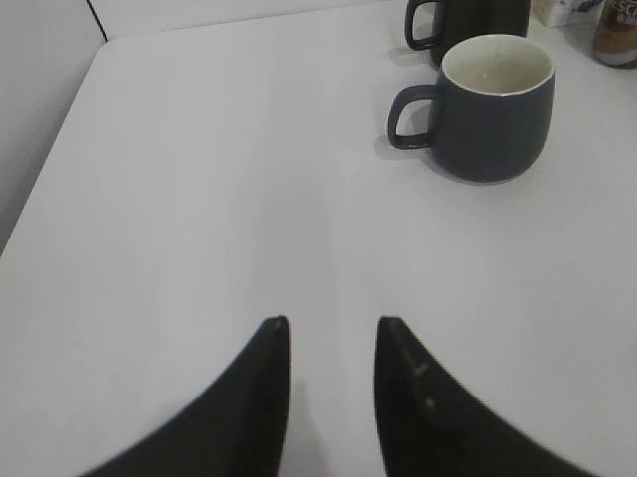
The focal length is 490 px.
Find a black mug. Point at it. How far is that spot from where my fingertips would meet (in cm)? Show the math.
Where the fingertips would meet: at (329, 366), depth ≈ 12.0 cm
Black mug: at (492, 94), depth ≈ 32.9 cm
Ahead = object depth - fingertip depth = 32.9 - 12.0 = 20.9 cm
Right of the fingertips ≈ 11.3 cm
Down from the fingertips ≈ -12.0 cm
Distance = √(ahead² + right² + down²) = √(20.9² + 11.3² + (-12.0)²) = 26.6 cm
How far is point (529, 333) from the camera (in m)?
0.295
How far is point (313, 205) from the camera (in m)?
0.385
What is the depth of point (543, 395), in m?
0.270
